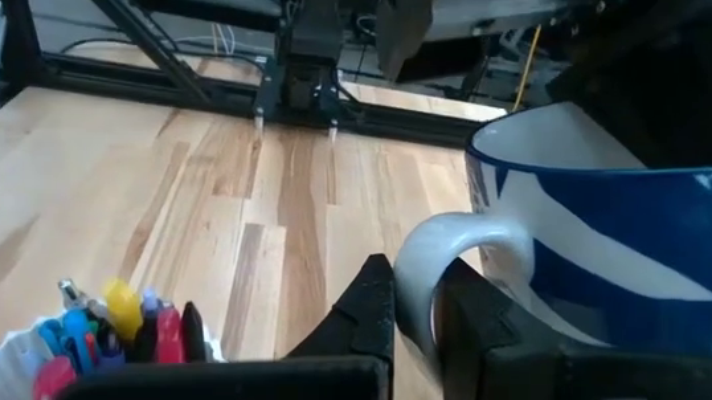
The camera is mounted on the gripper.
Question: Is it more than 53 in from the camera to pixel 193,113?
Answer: No

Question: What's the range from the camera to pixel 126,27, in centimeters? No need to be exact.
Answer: 58

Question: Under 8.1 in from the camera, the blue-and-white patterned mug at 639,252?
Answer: Yes

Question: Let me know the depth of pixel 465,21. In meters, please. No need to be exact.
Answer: 0.11

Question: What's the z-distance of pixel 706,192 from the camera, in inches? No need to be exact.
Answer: 3

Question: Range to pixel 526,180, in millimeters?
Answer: 98

